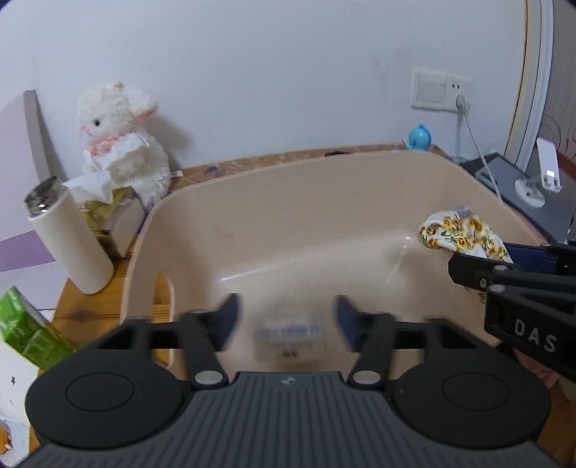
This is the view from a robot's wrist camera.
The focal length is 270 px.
**Question:** How far does the spot at pixel (331, 414) lie from the point of view of this shot in cm? Round it. Don't use digits.
**Answer:** Five centimetres.

**Question:** Could you estimate how far the spot at pixel (380, 268) is from the camera in cm? Round it. Don't use digits.
**Answer:** Thirty centimetres.

**Question:** Nearer to camera: the spot at pixel (441, 294), or the spot at pixel (419, 66)?
**Answer:** The spot at pixel (441, 294).

**Question:** The spot at pixel (67, 225) vs the spot at pixel (157, 137): is the first one nearer the camera? Reply YES or NO.
**Answer:** YES.

**Question:** How far does the camera sit from the spot at pixel (165, 258) in cm? Round it. Don't use digits.
**Answer:** Twenty-one centimetres.

**Question:** The spot at pixel (67, 225) from the spot at pixel (419, 66), distance in cm? Round it. Don't use digits.
**Answer:** Sixty-six centimetres.

